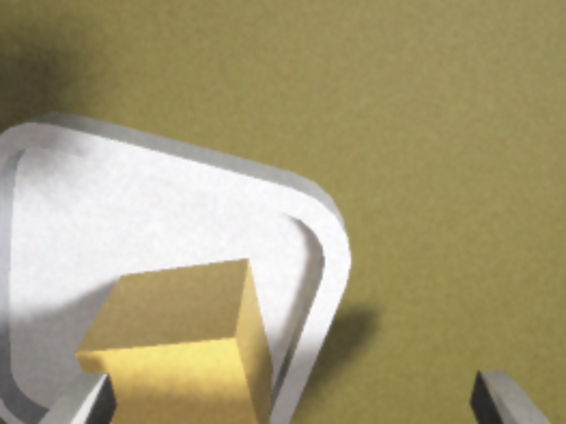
How far does the tray at (x=136, y=227) lie from the point of view of this shot in cm? Roughly is fine.

Somewhere near 17 cm.

How far does the block at (x=186, y=364) lie from the point of view of this shot in cm? Roughly is fine.

Somewhere near 13 cm.

How far does the spot at pixel (x=136, y=347) lie from the point of view of this shot in cm? Roughly is fine.

Somewhere near 13 cm.

How far does the spot at pixel (x=132, y=239) lie from the point of view of this shot in cm? Roughly is fine.

Somewhere near 17 cm.

How far does the spot at pixel (x=263, y=13) lie from the point of view of this shot in cm? Roughly is fine.

Somewhere near 15 cm.

How far does the spot at pixel (x=558, y=403) lie from the point of view of this shot in cm? Roughly is fine.

Somewhere near 20 cm.

